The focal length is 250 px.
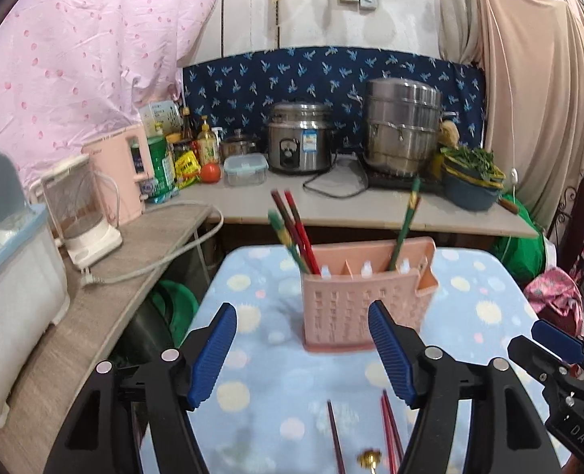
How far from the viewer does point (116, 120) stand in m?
0.63

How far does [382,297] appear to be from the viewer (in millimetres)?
274

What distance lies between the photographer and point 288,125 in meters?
0.78

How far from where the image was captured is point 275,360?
0.33m

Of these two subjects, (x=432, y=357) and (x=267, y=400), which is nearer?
(x=432, y=357)

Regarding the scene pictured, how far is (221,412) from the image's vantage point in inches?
9.88

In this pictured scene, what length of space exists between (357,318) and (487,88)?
1194mm

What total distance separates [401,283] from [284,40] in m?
1.20

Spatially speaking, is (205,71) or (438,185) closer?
(438,185)

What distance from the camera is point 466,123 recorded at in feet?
2.68

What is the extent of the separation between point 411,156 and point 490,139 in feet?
1.81

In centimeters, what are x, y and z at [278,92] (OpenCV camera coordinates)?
(-6.4, -64.6, 97.3)

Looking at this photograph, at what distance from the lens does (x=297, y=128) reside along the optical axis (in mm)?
779

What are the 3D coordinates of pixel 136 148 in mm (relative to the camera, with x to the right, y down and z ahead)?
(-479, -272, 614)

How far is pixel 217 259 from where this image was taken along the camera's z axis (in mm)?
837

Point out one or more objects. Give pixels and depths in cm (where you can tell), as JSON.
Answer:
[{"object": "tall steel steamer", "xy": [401, 127], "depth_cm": 64.6}, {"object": "rice cooker", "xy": [300, 139], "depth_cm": 79.5}, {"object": "navy patterned cloth", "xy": [333, 83], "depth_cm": 91.4}, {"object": "pink sheet", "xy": [79, 51]}, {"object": "grey counter", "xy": [381, 212], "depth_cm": 63.6}, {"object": "pink utensil caddy", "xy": [361, 300], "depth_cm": 27.5}]

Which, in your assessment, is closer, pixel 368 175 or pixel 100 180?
pixel 100 180

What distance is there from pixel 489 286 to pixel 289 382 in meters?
0.46
